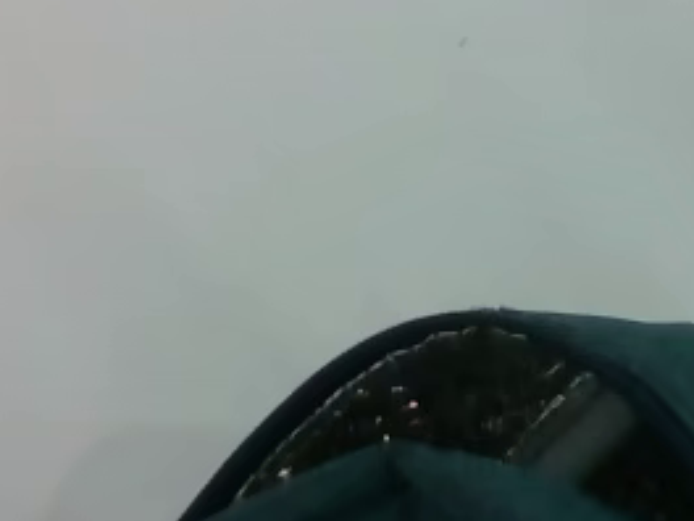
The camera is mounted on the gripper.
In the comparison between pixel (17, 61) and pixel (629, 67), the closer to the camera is pixel (17, 61).
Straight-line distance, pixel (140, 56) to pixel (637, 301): 215 millimeters.
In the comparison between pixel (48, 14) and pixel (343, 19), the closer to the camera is pixel (48, 14).
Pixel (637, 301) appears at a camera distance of 599 millimeters.
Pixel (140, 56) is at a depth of 493 millimeters.
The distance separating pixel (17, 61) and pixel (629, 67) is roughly 337 millimeters.
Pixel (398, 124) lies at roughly 563 millimeters from the camera.
